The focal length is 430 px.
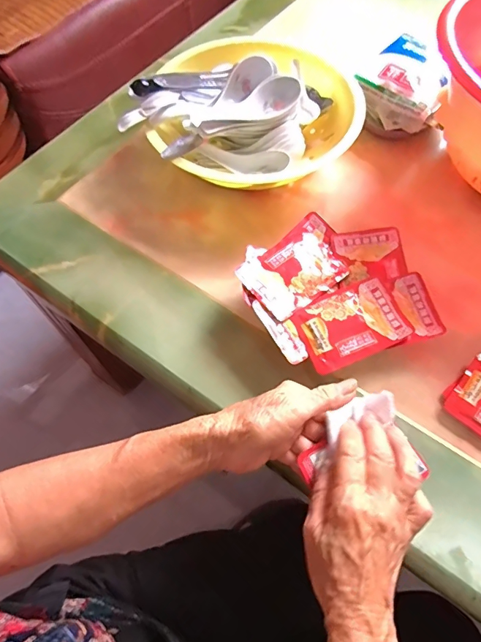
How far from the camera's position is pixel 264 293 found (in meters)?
0.416

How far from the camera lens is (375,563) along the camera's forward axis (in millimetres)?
294

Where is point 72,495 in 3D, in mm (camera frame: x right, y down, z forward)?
(-117, 121, 300)

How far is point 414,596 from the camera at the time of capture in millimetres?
421

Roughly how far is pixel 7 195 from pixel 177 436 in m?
0.403

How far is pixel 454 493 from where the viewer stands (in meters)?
0.366

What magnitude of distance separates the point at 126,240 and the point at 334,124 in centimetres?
29.7

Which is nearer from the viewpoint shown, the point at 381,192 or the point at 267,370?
the point at 267,370

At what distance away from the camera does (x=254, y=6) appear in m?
0.727

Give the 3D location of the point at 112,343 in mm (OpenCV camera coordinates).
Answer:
(-131, 23, 444)

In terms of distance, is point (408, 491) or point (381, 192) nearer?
point (408, 491)

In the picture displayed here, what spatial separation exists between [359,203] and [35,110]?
73.2 centimetres

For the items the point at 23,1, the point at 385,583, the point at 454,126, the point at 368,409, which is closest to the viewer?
the point at 385,583

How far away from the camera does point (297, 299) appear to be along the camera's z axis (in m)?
0.416

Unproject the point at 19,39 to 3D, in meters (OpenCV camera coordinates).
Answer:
(-0.426, -0.541, 0.835)

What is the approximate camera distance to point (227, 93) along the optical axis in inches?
19.97

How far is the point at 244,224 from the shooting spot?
0.506 meters

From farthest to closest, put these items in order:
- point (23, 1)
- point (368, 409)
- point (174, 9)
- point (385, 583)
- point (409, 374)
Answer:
point (174, 9) > point (23, 1) > point (409, 374) > point (368, 409) > point (385, 583)

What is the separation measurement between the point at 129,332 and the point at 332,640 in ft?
1.018

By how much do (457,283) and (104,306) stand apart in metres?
0.377

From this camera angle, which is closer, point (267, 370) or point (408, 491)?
point (408, 491)

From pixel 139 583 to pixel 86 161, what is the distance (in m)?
0.500

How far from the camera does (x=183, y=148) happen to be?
1.566ft
